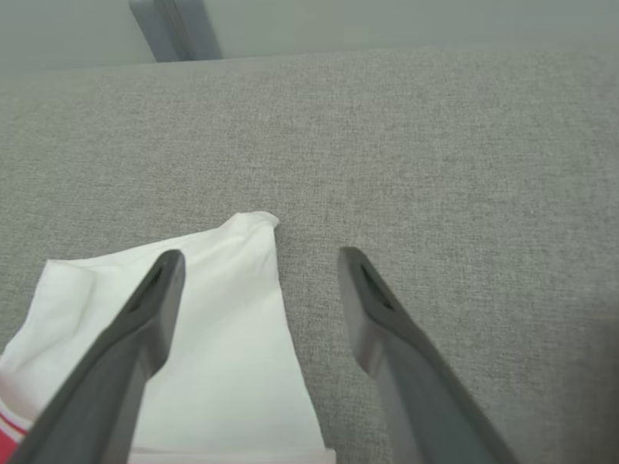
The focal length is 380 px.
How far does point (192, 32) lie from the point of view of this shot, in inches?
21.9 inches
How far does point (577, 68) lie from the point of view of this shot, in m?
0.237 metres
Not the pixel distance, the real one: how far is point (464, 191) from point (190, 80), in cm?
18.4 centimetres
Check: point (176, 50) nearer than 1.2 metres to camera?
yes
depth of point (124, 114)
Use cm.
23.8 centimetres
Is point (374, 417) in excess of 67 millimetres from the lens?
yes
